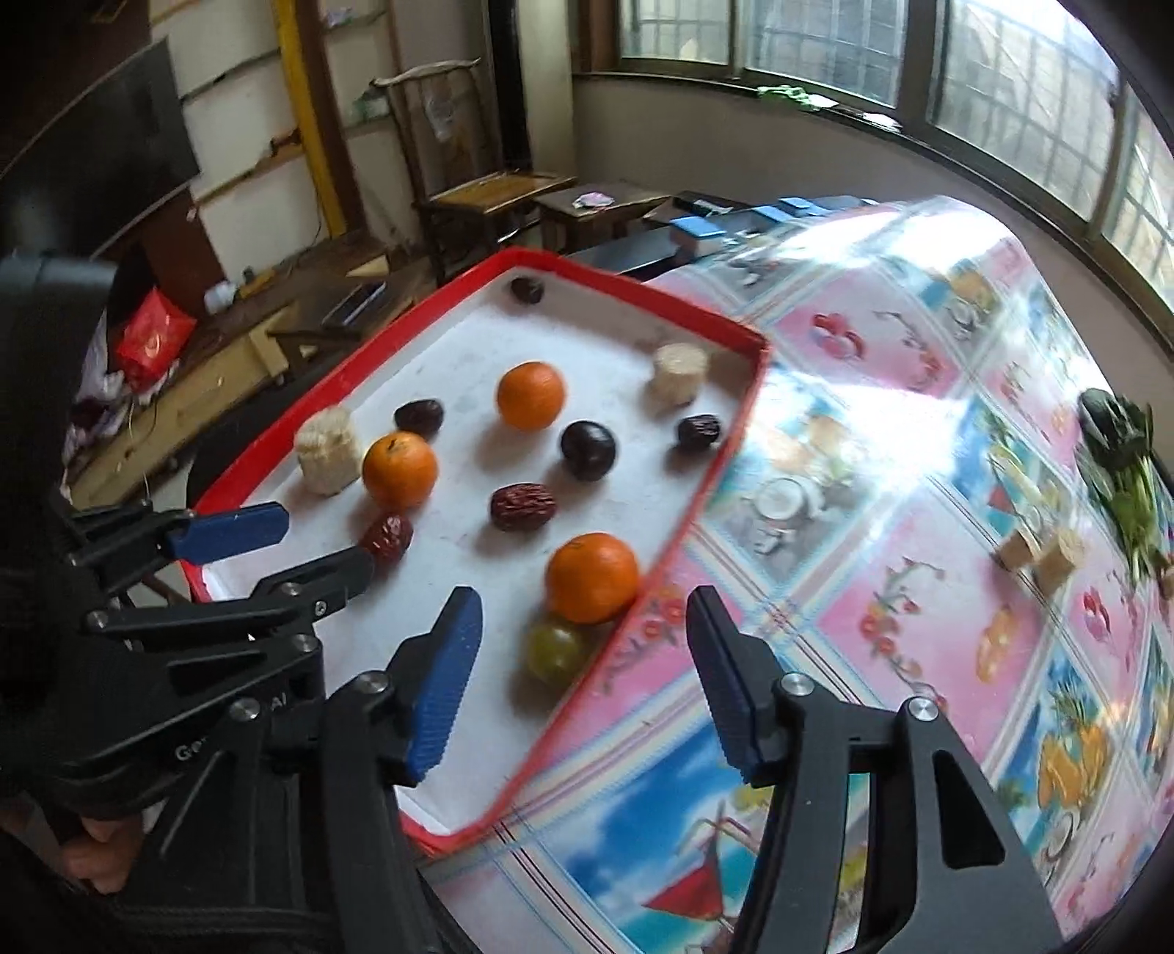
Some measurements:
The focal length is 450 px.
Operator: Would you mind estimating how wide the wrinkled date at (519, 505) is? Reply in plain English.
Robot: The wrinkled date at (519, 505) is roughly 2.0 centimeters across.
Operator: Which of the two, the tray or the wrinkled date at (519, 505), is further from the camera? Reply in plain English.
Robot: Ranking the tray and the wrinkled date at (519, 505) by depth, the farther comes out as the tray.
Operator: Work out how long the wrinkled date at (519, 505) is. Reply in plain English.
Robot: The real-world length of the wrinkled date at (519, 505) comes to approximately 2.8 centimeters.
